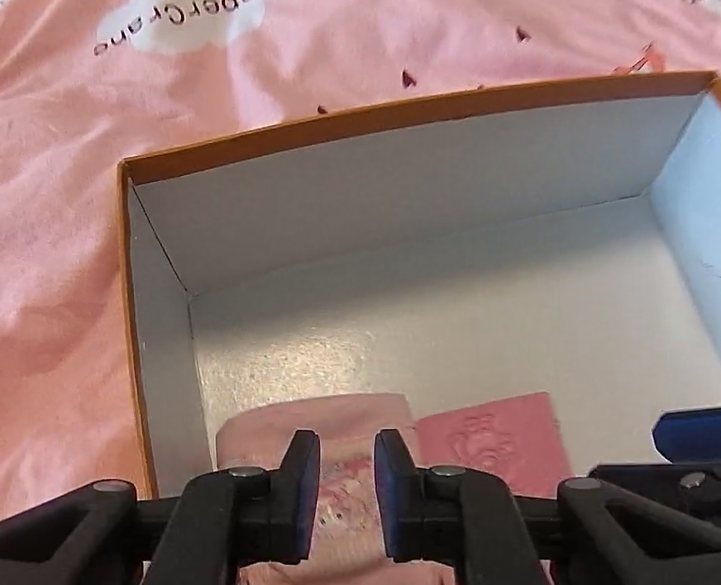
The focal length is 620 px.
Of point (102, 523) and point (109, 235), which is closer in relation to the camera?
point (102, 523)

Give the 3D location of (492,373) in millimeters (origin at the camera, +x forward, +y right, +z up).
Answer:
(315, 69, -42)

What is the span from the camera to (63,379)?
0.867 ft

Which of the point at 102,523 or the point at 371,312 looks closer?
the point at 102,523

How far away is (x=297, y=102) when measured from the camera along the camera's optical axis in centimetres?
41.6

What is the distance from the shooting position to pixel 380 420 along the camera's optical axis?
0.868 ft

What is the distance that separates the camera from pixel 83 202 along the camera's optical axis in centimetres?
31.6

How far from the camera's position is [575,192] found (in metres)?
0.352

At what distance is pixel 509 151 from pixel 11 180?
28.5 cm

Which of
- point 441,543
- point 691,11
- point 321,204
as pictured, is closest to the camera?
point 441,543

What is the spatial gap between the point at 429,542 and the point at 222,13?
487 mm

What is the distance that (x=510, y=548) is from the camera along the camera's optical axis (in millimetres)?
77

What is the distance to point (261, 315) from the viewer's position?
328mm

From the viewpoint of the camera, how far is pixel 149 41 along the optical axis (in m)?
0.442

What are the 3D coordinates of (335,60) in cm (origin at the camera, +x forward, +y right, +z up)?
(44.3, -1.9, 17.4)

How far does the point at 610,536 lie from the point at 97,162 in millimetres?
340

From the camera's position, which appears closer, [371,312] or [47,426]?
[47,426]

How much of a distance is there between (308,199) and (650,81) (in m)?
0.184

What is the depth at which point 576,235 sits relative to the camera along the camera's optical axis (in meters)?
0.358

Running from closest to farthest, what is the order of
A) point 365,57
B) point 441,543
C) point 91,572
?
1. point 91,572
2. point 441,543
3. point 365,57

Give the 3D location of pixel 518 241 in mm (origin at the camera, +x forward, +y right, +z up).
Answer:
(354, 93, 30)

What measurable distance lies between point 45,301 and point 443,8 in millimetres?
357

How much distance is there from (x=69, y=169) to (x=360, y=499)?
246mm
